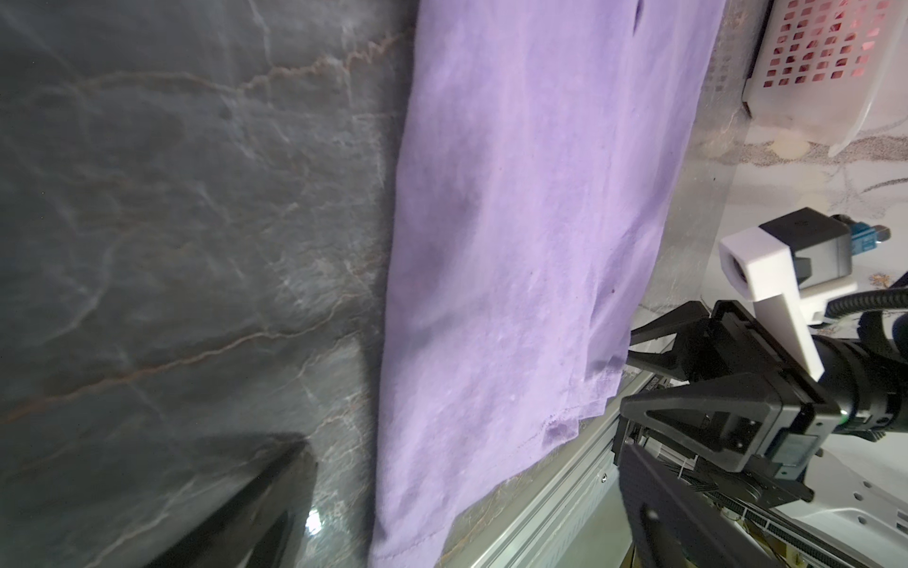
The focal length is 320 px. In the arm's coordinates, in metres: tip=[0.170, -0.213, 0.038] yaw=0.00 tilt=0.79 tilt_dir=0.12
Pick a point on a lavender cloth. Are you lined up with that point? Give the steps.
Lavender cloth: at (553, 99)
Spot straight below the gripper: (417, 419)
Gap right in the picture ≈ 0.059 m
Gap up in the picture ≈ 0.095 m
Picture right, in the arm's axes = (cos(yaw), sin(yaw)) = (cos(0.00), sin(0.00)) = (1.000, 0.000)
Picture up, in the arm's axes = (-sin(yaw), cos(yaw)) = (0.000, 1.000)
Move = gap right * picture right + gap up * picture up = 0.059 * (1.000, 0.000) + 0.095 * (0.000, 1.000) = (0.059, 0.095) m
Goal = tip + move = (0.170, -0.213) + (0.059, 0.095) = (0.229, -0.118) m
Distance to move = sqrt(0.059^2 + 0.095^2) = 0.112 m
Lined up (within 0.02 m)? 0.112 >= 0.02, so no
